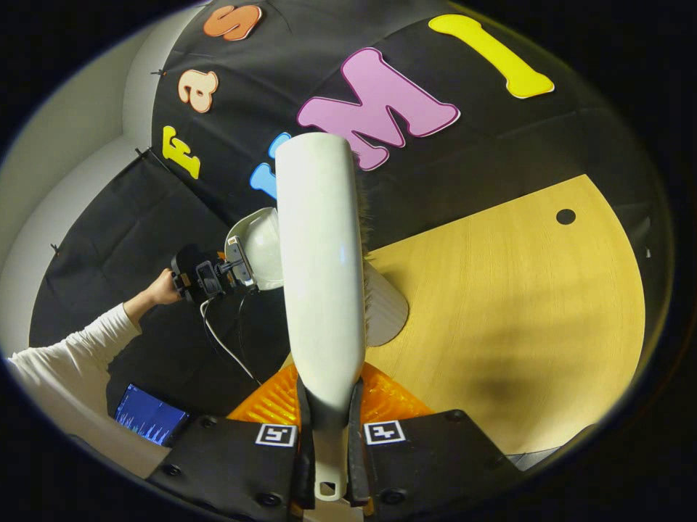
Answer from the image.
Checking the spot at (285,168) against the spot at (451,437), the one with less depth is the spot at (451,437).
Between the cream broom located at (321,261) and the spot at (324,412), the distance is 81 millimeters.
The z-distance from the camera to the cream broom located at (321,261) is 90 millimeters.
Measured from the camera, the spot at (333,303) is 90 millimeters away.
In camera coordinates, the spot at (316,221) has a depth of 89 millimeters.
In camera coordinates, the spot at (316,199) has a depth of 89 millimeters.
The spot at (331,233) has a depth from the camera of 90 millimeters.
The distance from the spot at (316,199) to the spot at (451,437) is 109 millimeters.
